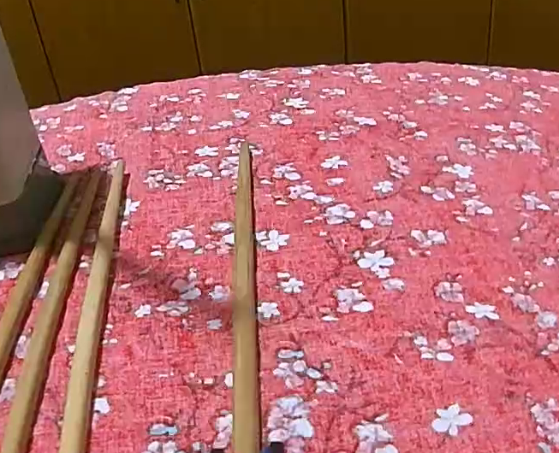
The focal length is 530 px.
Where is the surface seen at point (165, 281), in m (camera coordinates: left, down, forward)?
(0.039, 0.019, 0.179)

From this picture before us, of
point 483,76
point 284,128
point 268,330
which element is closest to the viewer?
point 268,330

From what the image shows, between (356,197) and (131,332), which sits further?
(356,197)

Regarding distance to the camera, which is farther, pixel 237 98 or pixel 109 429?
pixel 237 98

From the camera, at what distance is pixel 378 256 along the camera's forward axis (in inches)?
7.15

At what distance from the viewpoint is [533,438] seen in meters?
0.121

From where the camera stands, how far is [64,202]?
21.8 cm

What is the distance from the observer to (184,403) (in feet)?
0.454

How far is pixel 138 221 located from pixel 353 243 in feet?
0.282

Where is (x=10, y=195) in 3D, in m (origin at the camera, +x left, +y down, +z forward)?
(0.104, -0.016, 0.189)

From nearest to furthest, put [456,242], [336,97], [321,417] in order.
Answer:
[321,417], [456,242], [336,97]

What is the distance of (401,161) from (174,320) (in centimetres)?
12.6

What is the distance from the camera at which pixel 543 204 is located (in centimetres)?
20.3

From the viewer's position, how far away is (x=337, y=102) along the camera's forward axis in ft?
0.919

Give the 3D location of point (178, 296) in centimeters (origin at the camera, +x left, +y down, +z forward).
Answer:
(3.4, 2.3, 17.2)

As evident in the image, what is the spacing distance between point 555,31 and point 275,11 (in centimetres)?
81.3

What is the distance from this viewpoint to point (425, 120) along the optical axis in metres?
0.261

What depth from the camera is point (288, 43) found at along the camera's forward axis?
4.278 feet

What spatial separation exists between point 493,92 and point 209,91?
0.547 feet

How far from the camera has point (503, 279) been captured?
0.170 meters

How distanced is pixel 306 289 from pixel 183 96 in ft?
0.570

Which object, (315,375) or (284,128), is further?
(284,128)

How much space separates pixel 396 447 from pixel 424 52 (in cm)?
139.8
